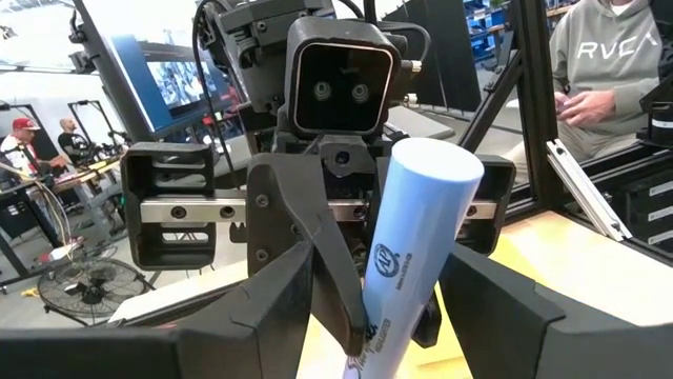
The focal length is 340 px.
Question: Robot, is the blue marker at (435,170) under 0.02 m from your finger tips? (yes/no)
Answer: No.

